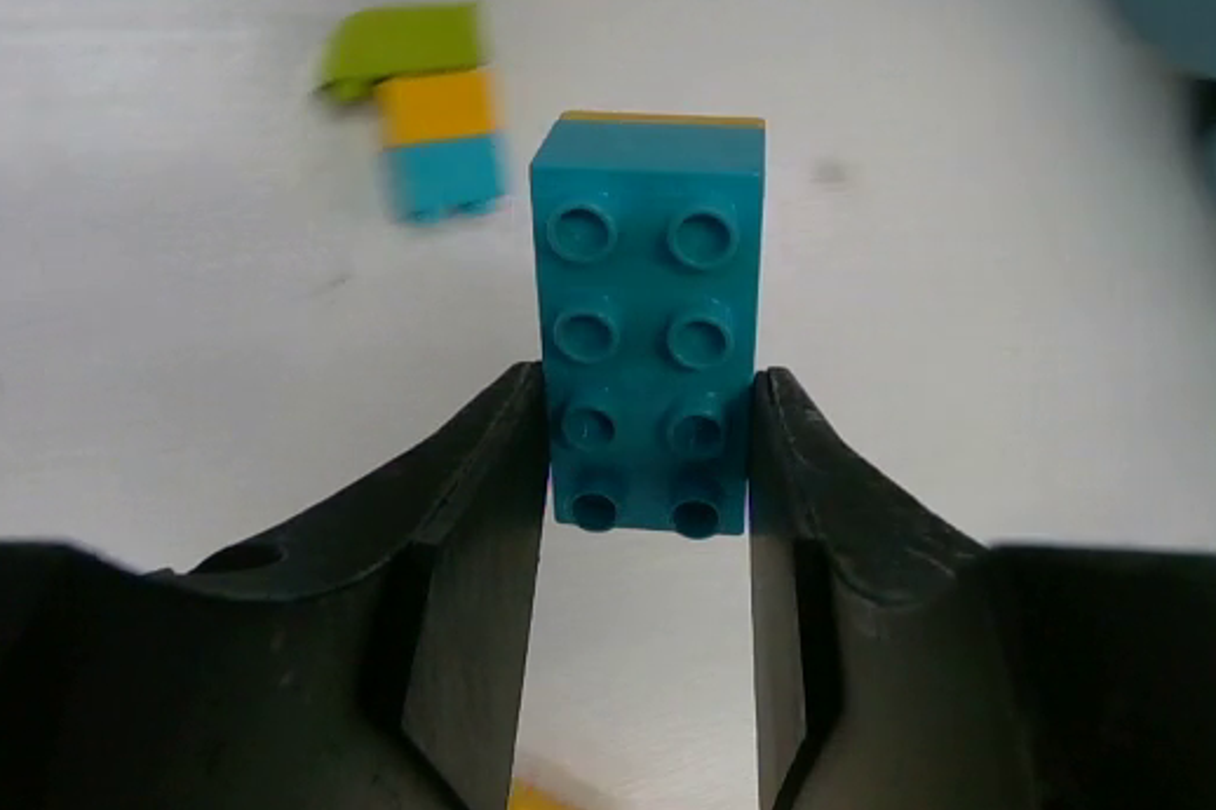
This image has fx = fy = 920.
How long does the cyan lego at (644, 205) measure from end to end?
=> 2.5 in
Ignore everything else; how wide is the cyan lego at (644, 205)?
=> 1.2 in
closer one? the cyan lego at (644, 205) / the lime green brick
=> the cyan lego
